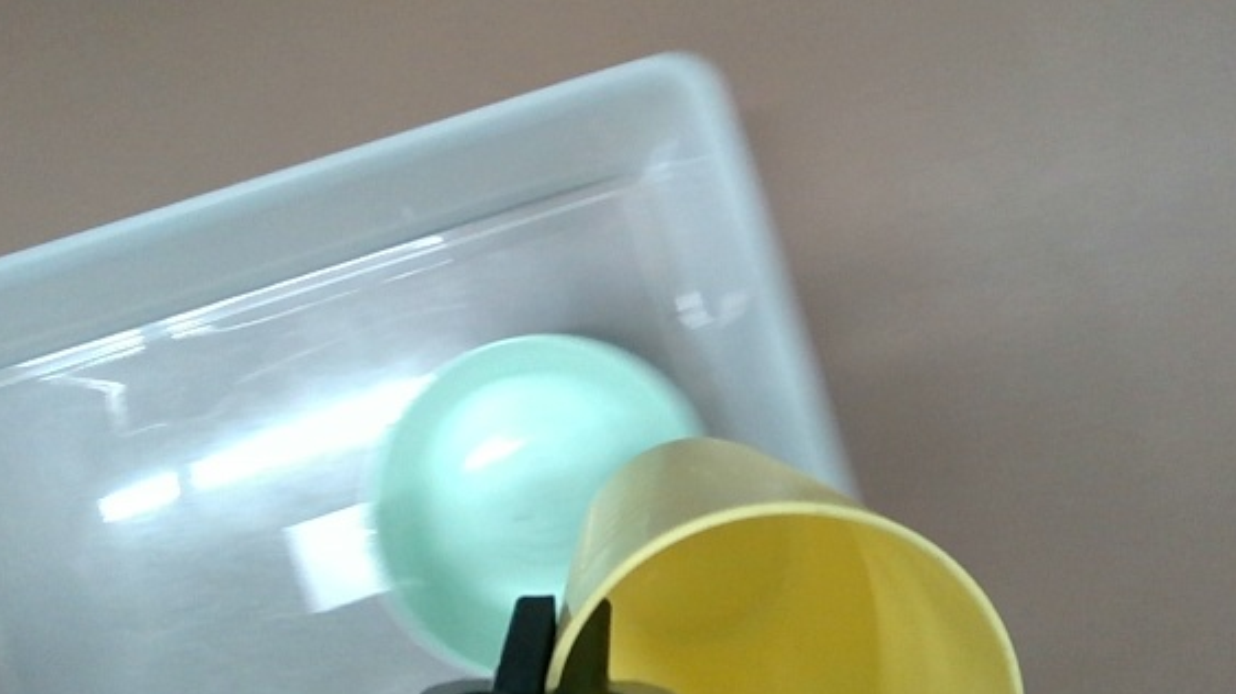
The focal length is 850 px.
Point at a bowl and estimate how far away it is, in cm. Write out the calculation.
Position in the image: (508, 484)
Edge pixels: (395, 602), (615, 348)
Size in pixels = sqrt((615 - 395)**2 + (602 - 348)**2) = 336 px
Real size ~ 12.5 cm
Depth = focal length * real size / size in pixels = 850 * 12.5 / 336 = 31.6 cm
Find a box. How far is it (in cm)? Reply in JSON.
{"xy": [36, 545], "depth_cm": 32.2}
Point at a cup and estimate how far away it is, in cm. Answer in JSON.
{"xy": [802, 635], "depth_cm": 19.6}
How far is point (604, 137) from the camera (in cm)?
28.5
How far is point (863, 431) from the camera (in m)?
0.349
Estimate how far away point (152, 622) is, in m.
0.325
